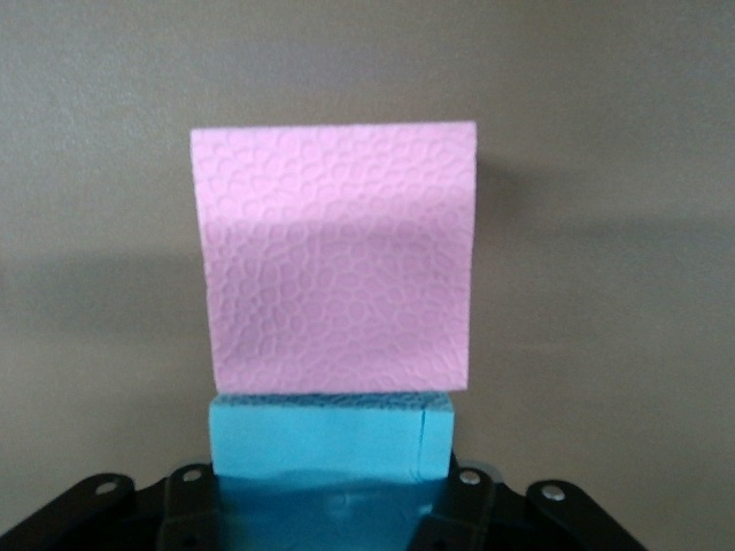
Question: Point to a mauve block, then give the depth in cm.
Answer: (335, 260), 9.4 centimeters

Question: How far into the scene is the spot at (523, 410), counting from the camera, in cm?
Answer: 17.0 centimeters.

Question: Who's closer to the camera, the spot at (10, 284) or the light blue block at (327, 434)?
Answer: The light blue block at (327, 434) is nearer the lens.

